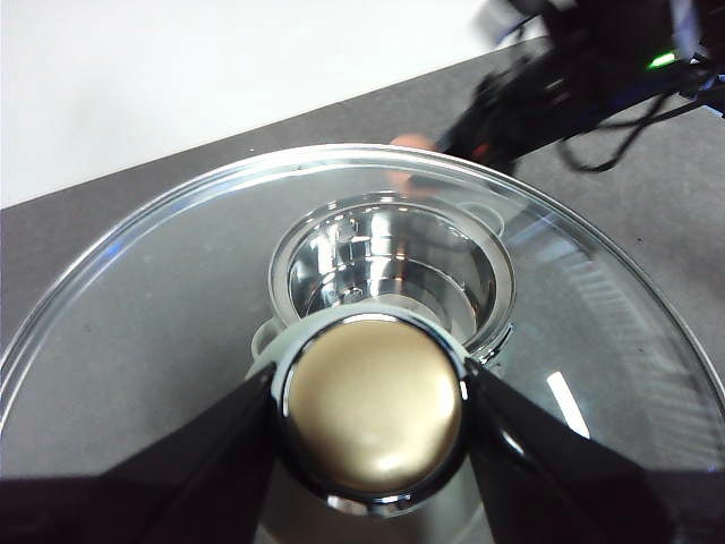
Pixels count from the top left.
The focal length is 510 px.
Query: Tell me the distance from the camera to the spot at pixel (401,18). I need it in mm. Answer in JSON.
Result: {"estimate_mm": 901}
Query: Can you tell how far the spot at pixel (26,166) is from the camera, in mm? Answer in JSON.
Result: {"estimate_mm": 729}
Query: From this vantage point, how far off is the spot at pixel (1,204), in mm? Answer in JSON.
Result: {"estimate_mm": 749}
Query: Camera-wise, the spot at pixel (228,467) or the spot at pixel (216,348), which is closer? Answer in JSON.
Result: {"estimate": "spot at pixel (228,467)"}
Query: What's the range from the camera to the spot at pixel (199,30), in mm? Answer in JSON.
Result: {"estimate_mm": 731}
